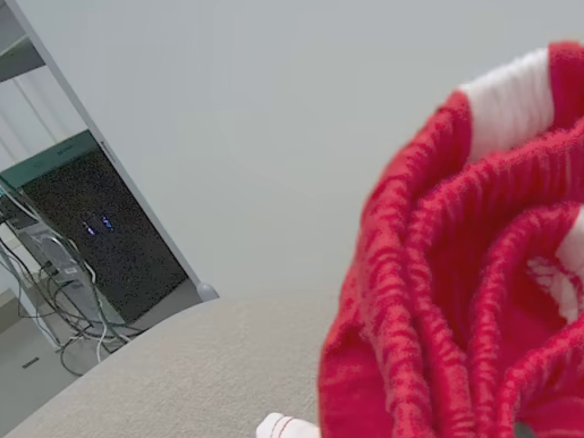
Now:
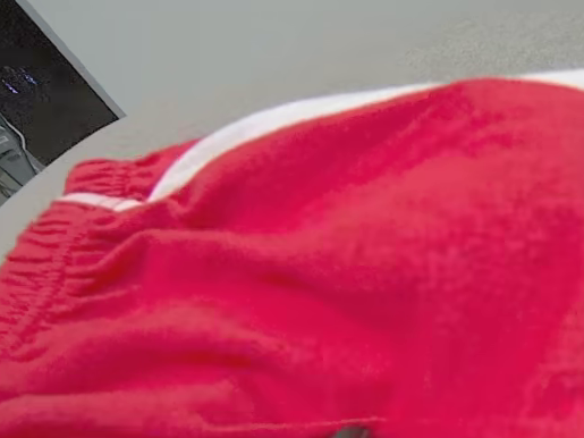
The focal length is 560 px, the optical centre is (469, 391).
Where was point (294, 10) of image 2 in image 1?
[351, 222]
